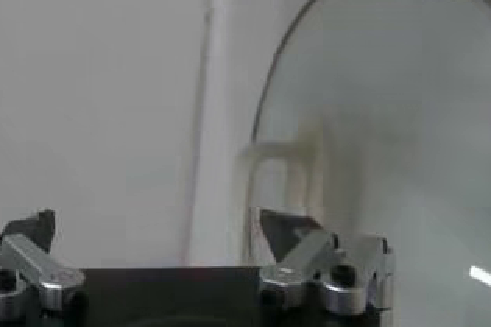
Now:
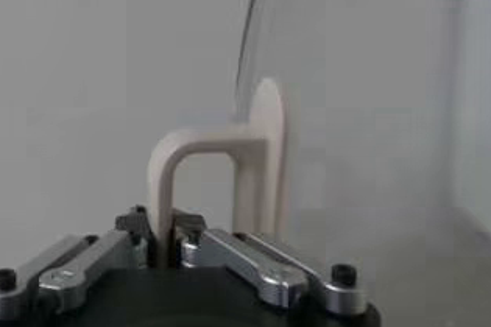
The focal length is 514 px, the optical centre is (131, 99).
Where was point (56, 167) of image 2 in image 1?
out of view
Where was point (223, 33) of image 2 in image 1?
out of view
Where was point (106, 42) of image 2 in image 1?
out of view
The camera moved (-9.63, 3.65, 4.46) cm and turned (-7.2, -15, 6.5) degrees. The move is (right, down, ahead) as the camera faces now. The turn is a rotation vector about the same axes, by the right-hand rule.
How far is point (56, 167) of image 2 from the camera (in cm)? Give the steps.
In image 1: out of view, so can't triangulate
Depth ≈ 61.4 cm
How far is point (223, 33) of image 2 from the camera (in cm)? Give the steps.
In image 1: out of view, so can't triangulate
Depth ≈ 55.2 cm
